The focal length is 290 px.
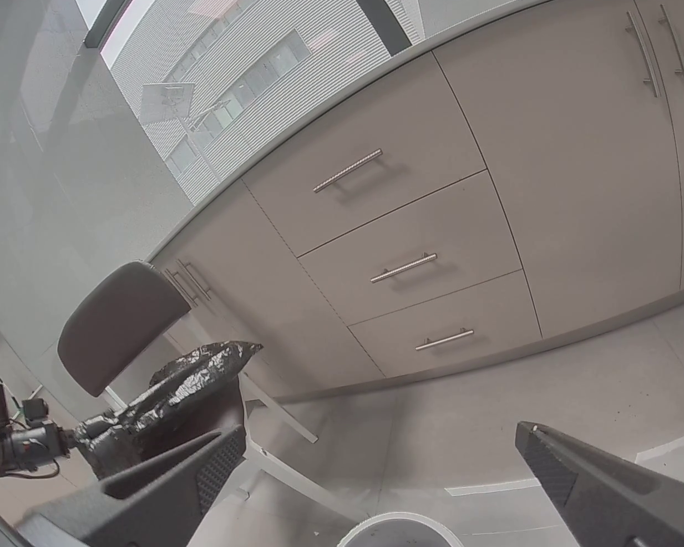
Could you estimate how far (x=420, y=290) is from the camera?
0.616 m

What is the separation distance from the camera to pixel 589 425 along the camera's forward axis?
1.431ft

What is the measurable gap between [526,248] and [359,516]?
0.711m

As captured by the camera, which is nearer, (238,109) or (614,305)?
(614,305)

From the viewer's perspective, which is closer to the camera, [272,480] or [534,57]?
[534,57]

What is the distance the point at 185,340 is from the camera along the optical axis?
1023 mm

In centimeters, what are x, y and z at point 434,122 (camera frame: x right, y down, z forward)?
(14.9, -25.3, 43.0)

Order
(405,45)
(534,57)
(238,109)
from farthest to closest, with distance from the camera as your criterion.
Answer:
1. (238,109)
2. (405,45)
3. (534,57)

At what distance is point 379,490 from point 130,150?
167.6 centimetres

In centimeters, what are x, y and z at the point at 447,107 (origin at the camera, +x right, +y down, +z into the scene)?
(16.6, -27.2, 41.1)

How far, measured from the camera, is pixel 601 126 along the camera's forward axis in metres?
0.331

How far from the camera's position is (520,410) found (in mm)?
581

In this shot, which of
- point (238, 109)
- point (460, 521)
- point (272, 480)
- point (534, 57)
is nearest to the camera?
point (534, 57)

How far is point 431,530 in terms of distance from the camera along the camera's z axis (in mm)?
307

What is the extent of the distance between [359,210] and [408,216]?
9.5 centimetres

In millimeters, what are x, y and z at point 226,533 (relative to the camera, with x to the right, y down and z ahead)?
(-413, 859, 717)

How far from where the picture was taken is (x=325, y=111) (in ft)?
1.553

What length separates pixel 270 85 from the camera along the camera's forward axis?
0.972 m

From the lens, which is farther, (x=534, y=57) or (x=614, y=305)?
(x=614, y=305)

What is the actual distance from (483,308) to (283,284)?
0.484 metres

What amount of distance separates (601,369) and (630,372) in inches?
2.95

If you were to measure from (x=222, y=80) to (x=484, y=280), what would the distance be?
121.7cm

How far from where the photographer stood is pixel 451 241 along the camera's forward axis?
53.3 centimetres
